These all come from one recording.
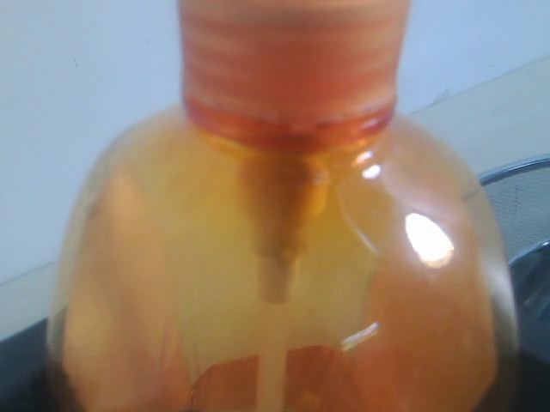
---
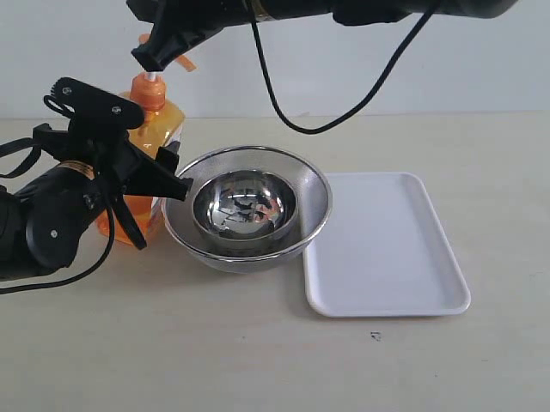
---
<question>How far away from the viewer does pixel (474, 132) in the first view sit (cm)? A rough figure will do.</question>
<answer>41 centimeters</answer>
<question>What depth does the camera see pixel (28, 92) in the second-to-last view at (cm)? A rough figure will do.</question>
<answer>36 centimeters</answer>
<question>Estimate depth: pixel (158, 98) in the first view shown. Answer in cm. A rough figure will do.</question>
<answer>39 centimeters</answer>
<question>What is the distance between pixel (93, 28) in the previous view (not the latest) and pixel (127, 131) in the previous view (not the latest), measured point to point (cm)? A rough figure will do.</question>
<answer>9 centimeters</answer>
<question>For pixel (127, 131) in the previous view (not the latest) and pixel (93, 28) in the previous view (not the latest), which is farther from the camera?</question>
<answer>Pixel (127, 131) in the previous view (not the latest)</answer>
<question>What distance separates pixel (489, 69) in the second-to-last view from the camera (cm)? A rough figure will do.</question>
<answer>45 centimeters</answer>
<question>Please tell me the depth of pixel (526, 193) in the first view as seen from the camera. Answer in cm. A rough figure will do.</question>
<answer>25 centimeters</answer>
